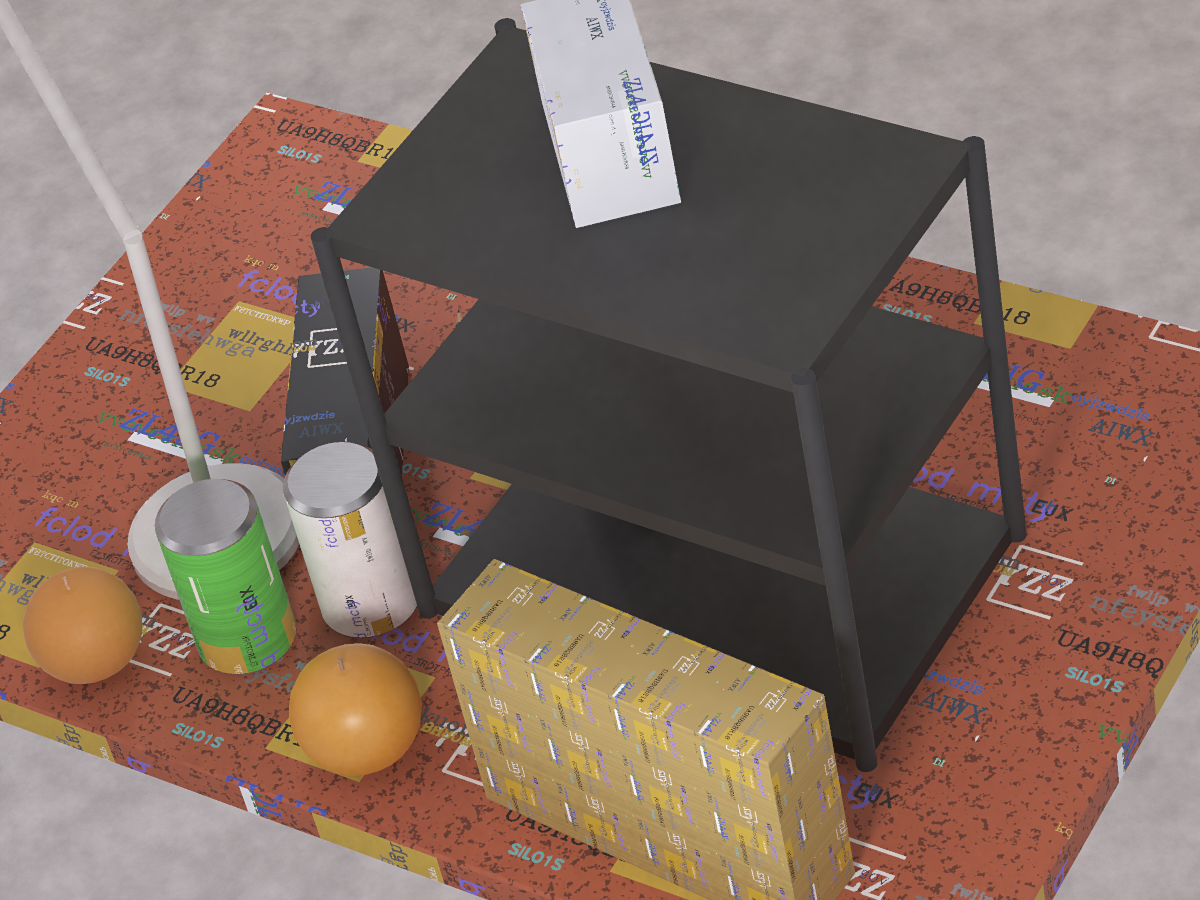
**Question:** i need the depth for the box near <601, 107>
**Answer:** Approximately 200 centimeters

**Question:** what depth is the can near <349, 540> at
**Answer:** Approximately 223 centimeters

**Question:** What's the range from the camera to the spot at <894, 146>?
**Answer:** Approximately 205 centimeters

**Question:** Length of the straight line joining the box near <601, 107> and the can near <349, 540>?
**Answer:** Approximately 38 centimeters

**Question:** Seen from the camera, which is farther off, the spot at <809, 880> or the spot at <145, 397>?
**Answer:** The spot at <145, 397>

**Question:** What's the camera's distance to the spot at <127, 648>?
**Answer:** Approximately 228 centimeters

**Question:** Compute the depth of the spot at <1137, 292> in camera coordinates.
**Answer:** Approximately 366 centimeters

